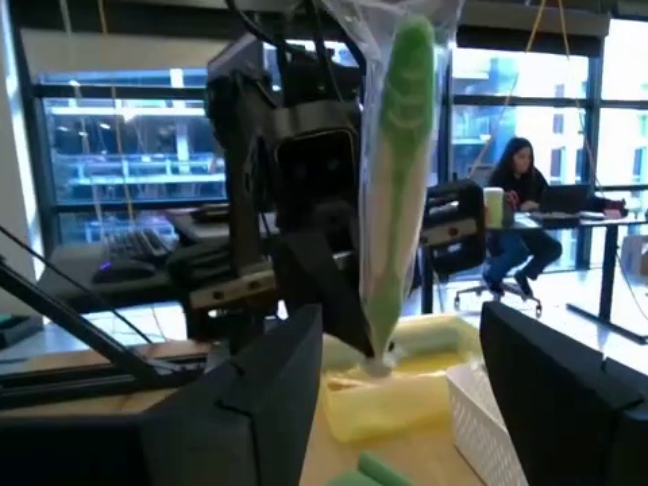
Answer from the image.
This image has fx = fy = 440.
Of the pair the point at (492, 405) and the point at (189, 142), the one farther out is the point at (189, 142).
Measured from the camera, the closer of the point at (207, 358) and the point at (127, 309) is the point at (207, 358).
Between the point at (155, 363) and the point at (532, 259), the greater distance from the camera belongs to the point at (532, 259).
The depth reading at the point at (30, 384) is 0.657m.
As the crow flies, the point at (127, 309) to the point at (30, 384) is 0.314m.
